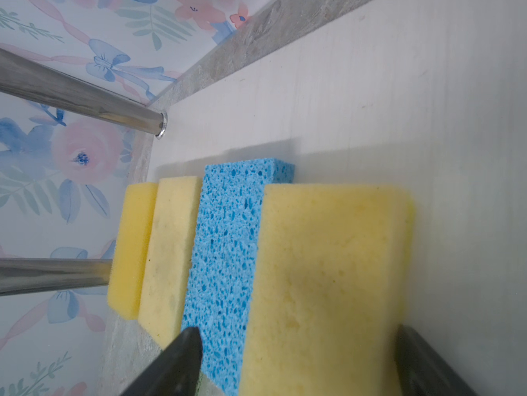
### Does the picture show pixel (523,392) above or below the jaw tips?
below

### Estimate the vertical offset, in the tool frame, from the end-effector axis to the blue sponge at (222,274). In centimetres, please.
down: 2.5

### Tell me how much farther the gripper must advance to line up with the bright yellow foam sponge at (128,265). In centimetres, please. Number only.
12.7

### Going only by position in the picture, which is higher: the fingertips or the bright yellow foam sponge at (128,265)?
the bright yellow foam sponge at (128,265)

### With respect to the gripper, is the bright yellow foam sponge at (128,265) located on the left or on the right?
left

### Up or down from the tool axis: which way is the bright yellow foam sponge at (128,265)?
down

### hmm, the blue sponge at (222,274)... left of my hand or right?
left

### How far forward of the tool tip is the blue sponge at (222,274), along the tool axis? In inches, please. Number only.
2.3

